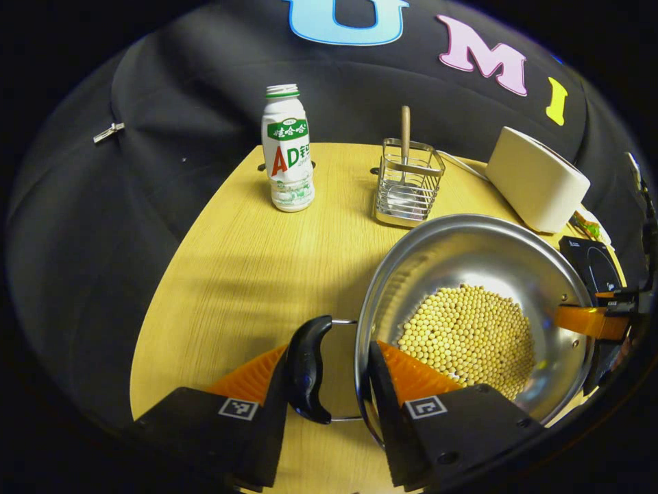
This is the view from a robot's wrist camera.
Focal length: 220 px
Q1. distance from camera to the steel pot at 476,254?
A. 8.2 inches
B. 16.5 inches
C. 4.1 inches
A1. A. 8.2 inches

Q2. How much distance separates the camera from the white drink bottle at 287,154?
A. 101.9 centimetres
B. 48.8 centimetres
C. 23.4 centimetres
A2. C. 23.4 centimetres

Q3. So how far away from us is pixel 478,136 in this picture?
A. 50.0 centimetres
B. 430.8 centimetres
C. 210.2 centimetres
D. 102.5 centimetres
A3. A. 50.0 centimetres

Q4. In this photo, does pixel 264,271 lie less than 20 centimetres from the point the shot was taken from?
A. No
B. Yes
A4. A. No

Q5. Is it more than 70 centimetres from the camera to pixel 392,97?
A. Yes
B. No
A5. B. No

